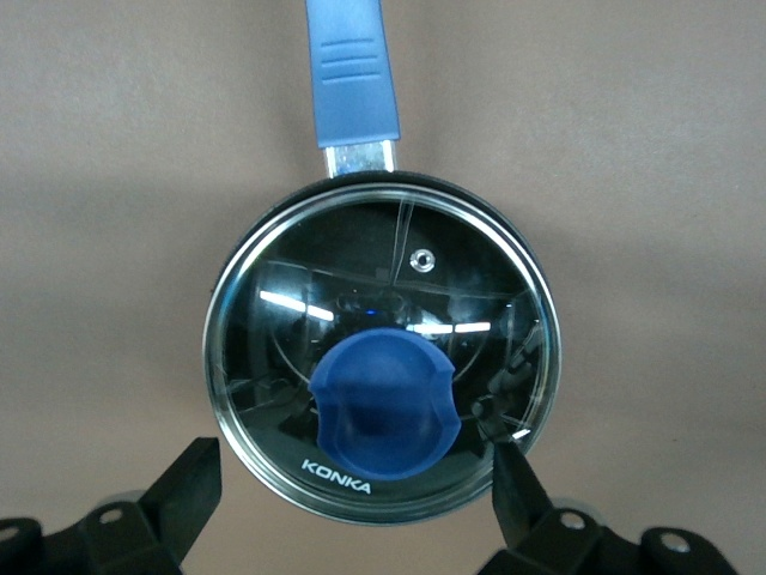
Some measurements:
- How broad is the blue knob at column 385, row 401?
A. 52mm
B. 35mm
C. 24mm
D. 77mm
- A. 52mm
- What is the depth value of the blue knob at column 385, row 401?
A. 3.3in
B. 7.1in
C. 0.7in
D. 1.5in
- B. 7.1in
